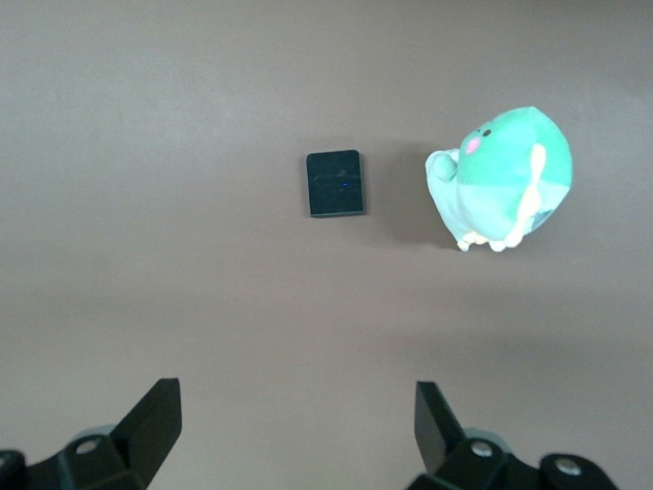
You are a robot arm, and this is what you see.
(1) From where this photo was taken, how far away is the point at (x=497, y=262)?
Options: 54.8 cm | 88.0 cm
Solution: 54.8 cm
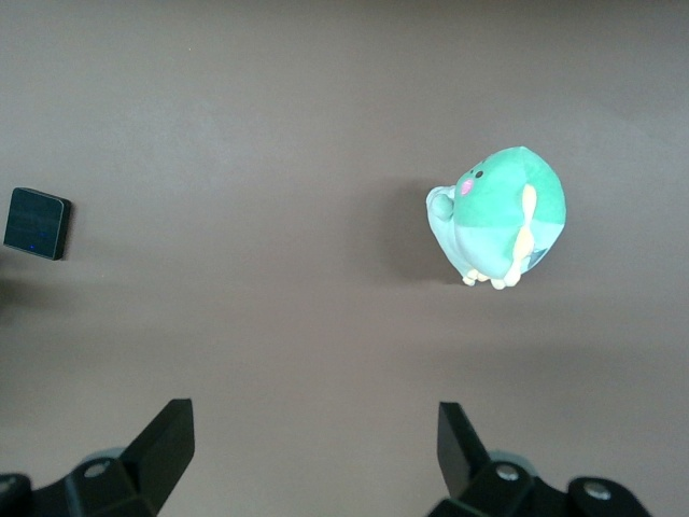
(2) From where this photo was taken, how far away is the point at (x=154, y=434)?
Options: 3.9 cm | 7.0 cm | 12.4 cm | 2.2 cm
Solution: 12.4 cm
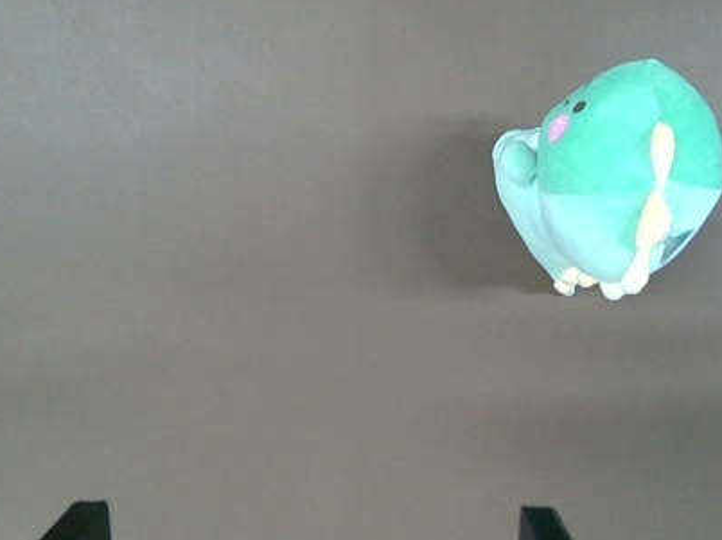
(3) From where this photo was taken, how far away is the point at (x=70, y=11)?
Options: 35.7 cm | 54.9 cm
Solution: 54.9 cm
